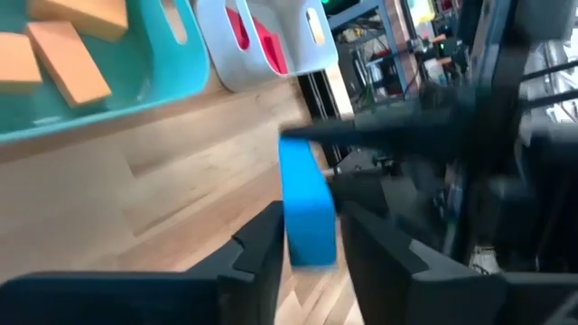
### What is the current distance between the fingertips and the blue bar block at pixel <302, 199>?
0.021m.

